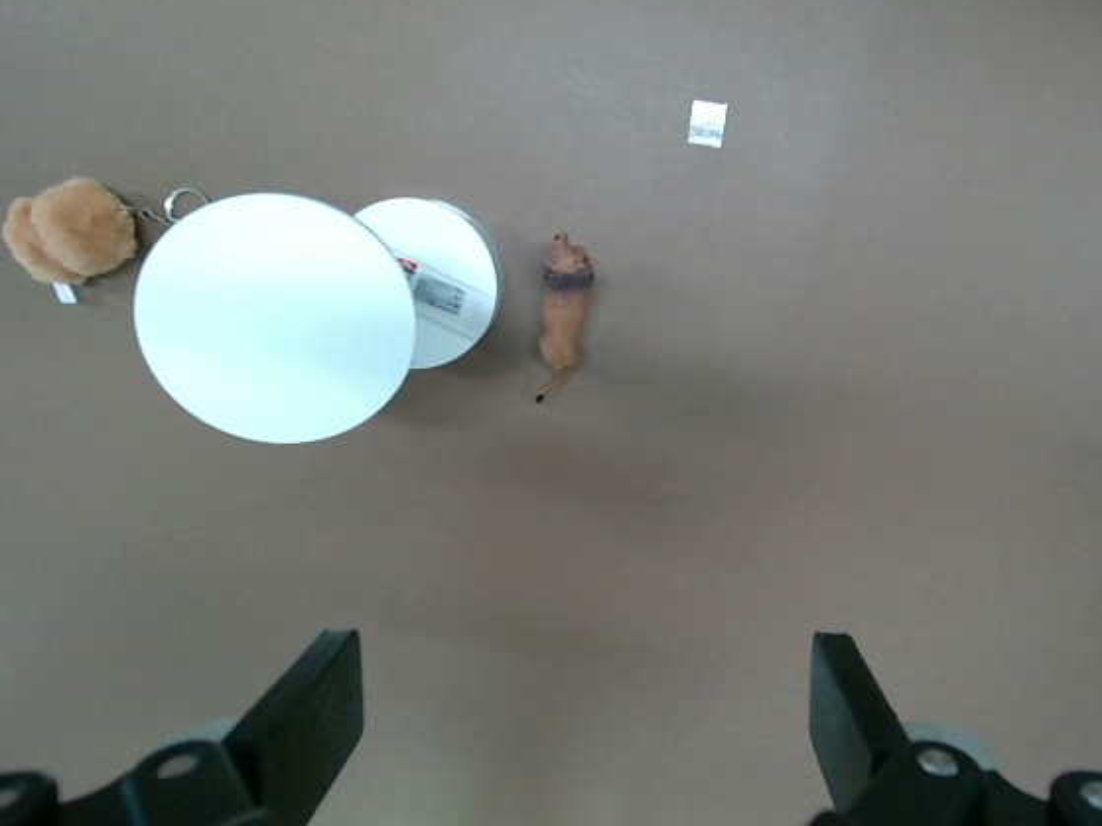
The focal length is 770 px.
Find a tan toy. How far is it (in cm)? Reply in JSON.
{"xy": [71, 233], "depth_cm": 49.8}
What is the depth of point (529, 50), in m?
0.523
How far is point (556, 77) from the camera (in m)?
0.528
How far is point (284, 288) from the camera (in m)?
0.336
